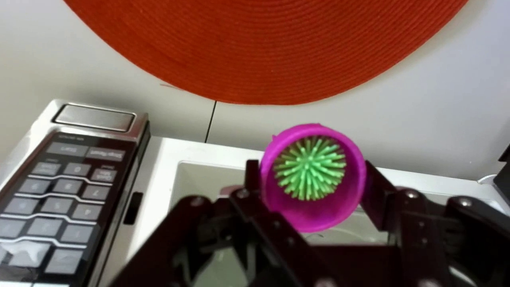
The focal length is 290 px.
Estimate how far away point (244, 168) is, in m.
0.321
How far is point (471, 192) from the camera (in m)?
0.377
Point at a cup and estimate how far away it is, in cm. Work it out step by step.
Position in the image: (314, 215)
Opposite edges: (270, 144), (355, 208)
Span in pixels = √((355 - 270)² + (208 - 144)²) = 106 px
Real span ≈ 5.7 cm
Distance = focal length × real span / span in pixels = 290 × 5.7 / 106 = 15.6 cm
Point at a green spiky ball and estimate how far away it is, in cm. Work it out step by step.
Position in the image: (311, 168)
Opposite edges: (276, 178), (344, 159)
Span in pixels = √((344 - 276)² + (178 - 159)²) = 71 px
Real span ≈ 3.8 cm
Distance = focal length × real span / span in pixels = 290 × 3.8 / 71 = 15.5 cm
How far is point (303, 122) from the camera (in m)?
0.345
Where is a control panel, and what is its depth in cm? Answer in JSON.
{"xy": [51, 207], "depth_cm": 20.6}
